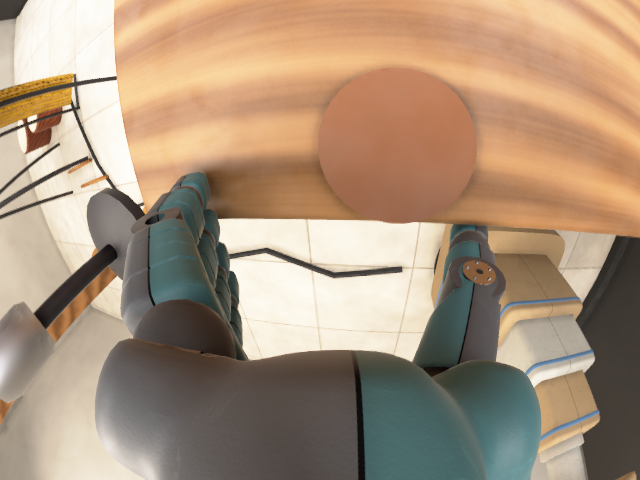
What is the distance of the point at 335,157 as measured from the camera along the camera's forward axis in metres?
0.134

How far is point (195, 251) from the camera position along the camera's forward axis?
7.3 cm

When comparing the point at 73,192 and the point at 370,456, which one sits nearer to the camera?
the point at 370,456

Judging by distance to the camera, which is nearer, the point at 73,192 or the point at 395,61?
the point at 395,61

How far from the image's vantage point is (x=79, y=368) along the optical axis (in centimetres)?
140.0

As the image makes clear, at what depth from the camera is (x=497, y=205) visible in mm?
133

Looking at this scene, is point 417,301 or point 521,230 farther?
point 417,301

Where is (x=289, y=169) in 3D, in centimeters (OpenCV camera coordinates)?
(-1.8, -4.2, 14.7)

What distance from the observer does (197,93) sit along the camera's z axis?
0.422 feet

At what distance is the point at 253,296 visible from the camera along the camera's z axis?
1316 millimetres

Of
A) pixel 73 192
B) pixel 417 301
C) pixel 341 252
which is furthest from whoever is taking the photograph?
pixel 73 192

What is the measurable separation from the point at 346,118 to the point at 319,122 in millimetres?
16

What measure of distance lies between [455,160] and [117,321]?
10.021 ft

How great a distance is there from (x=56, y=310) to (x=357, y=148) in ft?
0.852

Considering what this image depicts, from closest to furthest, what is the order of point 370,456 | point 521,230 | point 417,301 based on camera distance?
point 370,456
point 521,230
point 417,301

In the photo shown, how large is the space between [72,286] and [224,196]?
0.539 feet

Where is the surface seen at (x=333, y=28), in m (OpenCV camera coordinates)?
(0.007, -0.111, 0.100)

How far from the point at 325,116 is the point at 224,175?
3.07 inches

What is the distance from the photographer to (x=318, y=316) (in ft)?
4.279

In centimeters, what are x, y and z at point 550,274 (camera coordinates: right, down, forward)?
(76.0, 11.4, 58.1)

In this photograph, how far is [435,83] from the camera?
0.336 feet

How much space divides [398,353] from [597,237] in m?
1.360

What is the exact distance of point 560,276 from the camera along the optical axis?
1.849ft
